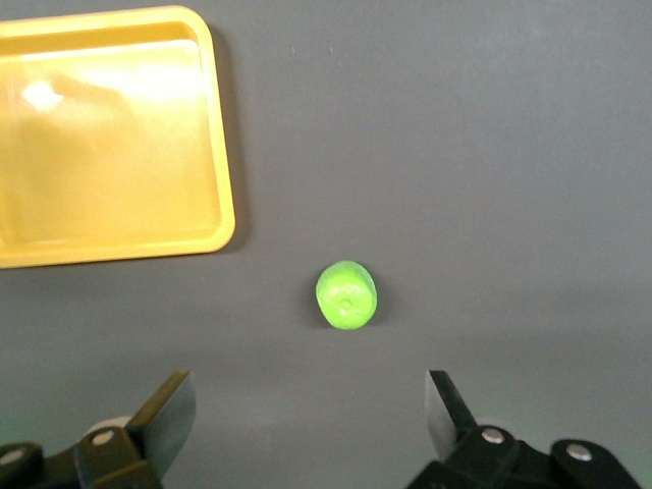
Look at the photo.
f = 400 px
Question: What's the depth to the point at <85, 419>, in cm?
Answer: approximately 54.1 cm

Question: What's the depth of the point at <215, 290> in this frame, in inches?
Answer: approximately 19.8 in

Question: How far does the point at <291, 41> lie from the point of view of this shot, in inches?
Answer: approximately 17.5 in

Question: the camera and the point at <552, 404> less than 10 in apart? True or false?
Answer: false

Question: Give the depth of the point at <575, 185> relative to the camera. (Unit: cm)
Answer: approximately 47.1 cm

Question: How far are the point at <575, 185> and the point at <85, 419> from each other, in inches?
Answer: approximately 28.0 in

